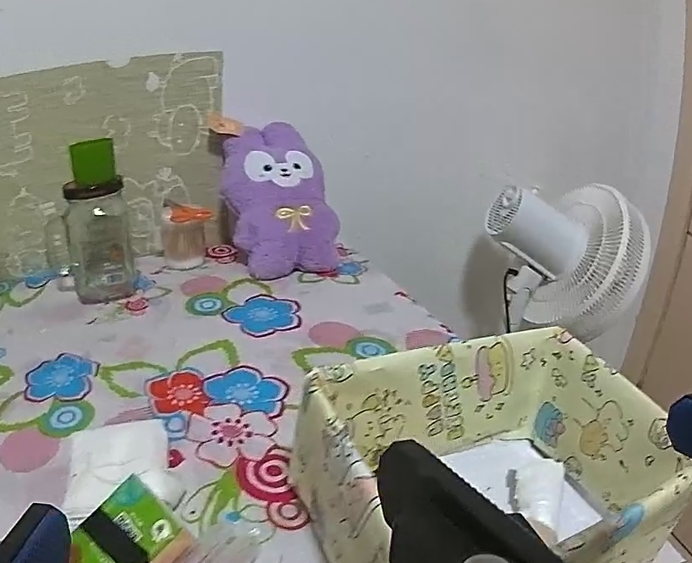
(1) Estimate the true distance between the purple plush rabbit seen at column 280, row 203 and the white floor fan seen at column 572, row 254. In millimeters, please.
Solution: 472 mm
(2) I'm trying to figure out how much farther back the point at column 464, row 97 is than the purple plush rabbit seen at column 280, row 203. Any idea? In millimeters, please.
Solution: 197 mm
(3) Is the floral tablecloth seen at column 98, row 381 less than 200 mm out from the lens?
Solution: no
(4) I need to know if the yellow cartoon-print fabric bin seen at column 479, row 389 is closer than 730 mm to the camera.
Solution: yes
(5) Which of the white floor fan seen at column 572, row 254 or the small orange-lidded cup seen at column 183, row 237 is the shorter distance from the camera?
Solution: the small orange-lidded cup
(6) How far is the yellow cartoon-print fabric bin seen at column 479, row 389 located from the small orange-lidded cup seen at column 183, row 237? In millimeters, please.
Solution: 445 mm
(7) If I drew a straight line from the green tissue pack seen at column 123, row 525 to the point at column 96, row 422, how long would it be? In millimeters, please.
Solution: 154 mm
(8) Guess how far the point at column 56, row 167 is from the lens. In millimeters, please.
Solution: 607 mm
